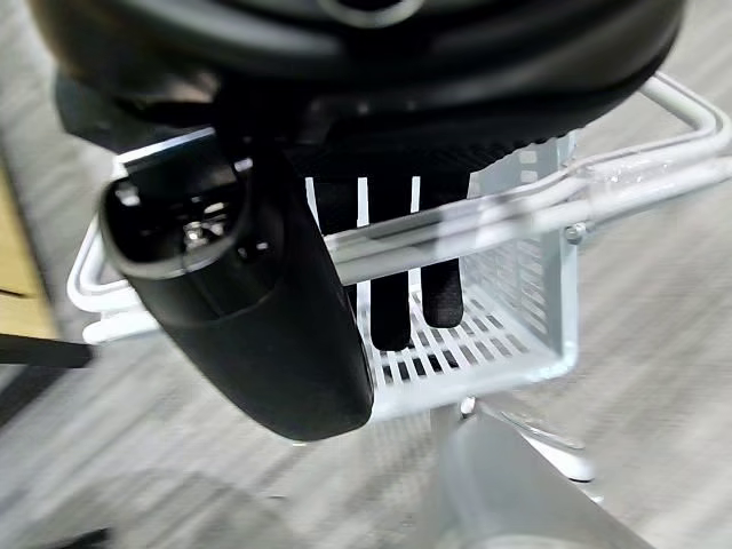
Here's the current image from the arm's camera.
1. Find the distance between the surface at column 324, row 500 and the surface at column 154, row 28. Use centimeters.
About 71.8 centimeters.
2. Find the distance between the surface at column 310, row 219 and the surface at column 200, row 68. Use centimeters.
About 2.7 centimeters.
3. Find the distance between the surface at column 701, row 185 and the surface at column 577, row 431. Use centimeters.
About 56.7 centimeters.
